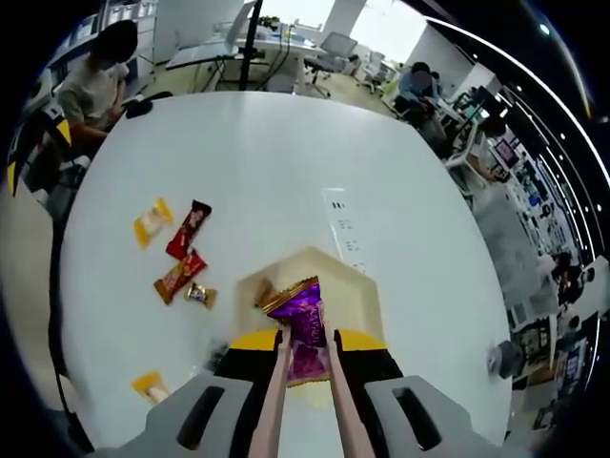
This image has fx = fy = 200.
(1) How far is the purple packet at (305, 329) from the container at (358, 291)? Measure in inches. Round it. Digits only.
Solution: 8
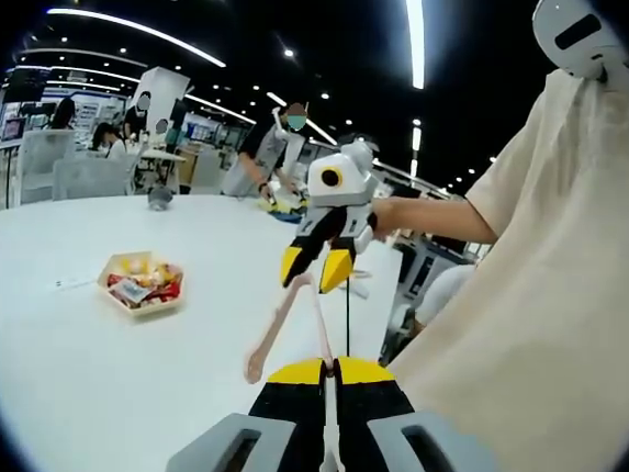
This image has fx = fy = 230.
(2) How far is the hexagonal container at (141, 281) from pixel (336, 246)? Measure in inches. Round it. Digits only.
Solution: 17
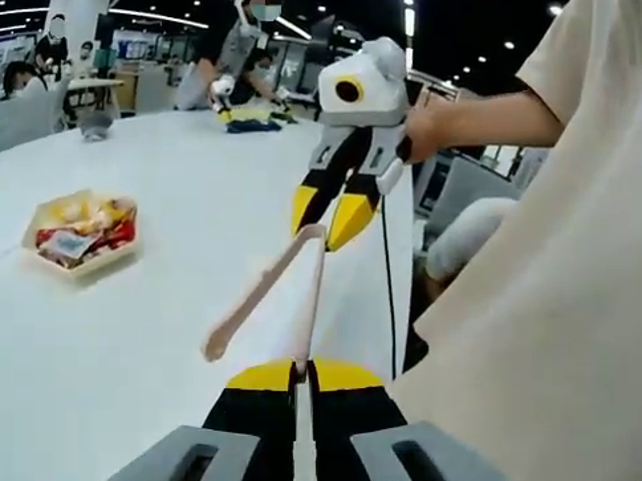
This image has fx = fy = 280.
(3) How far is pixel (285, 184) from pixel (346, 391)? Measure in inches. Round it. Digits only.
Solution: 26
